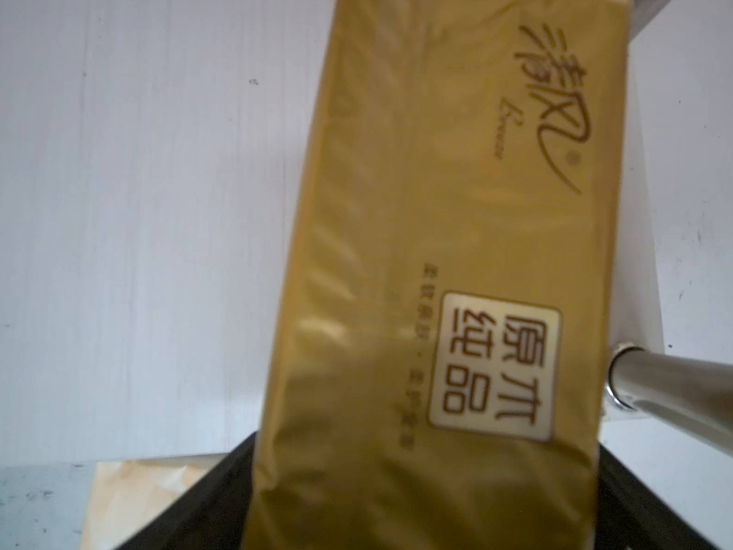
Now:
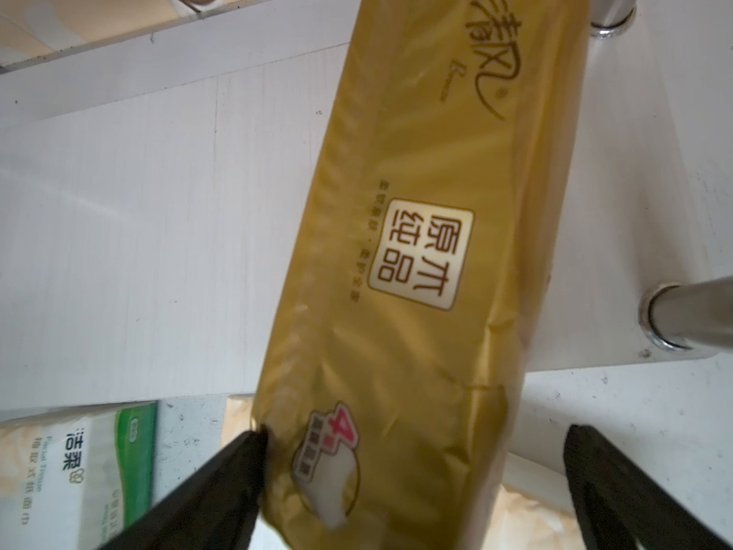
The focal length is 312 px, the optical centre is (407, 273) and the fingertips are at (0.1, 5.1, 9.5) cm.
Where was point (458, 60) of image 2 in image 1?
[510, 101]
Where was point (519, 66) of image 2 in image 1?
[589, 127]
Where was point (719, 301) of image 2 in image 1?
[693, 390]
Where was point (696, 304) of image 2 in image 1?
[666, 382]
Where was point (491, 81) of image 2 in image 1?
[558, 140]
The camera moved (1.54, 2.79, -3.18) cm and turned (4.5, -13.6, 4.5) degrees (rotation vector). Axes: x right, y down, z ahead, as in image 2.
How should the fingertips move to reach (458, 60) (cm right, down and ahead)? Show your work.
Same point in image 1: (510, 101)
Lens distortion: small
Corrected for the turn = (510, 101) rotated by (-4.5, 13.6, -4.5) degrees = (579, 104)
Parallax in x = 579 - 458 = 121 px
Pixels from centre = 579 - 407 = 172 px
Depth = (focal length × move right - pixels from centre × move ahead) / parallax = (312 × 1.54 - 172 × (-3.18)) / 121 = (480.48 - (-546.96)) / 121 = 1027.44 / 121 = 8.5 cm
Right of the camera ≈ 1.4 cm
Down from the camera ≈ -5.4 cm
Offset = (right, down, depth) - fingertips = (1.4, -5.4, 8.5) - (0.1, 5.1, 9.5) = (1.3, -10.5, -1.0) cm
Between the fingers? no
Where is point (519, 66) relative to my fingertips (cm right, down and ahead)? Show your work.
Same point in image 1: (589, 127)
Lens distortion: small
Corrected for the turn = (589, 127) rotated by (-4.5, 13.6, -4.5) degrees = (682, 113)
Parallax in x = 682 - 519 = 163 px
Pixels from centre = 682 - 407 = 275 px
Depth = (focal length × move right - pixels from centre × move ahead) / parallax = (312 × 1.54 - 275 × (-3.18)) / 163 = (480.48 - (-874.5)) / 163 = 1354.98 / 163 = 8.3 cm
Right of the camera ≈ 3.0 cm
Down from the camera ≈ -5.1 cm
Offset = (right, down, depth) - fingertips = (3.0, -5.1, 8.3) - (0.1, 5.1, 9.5) = (2.9, -10.2, -1.2) cm
Between the fingers? no
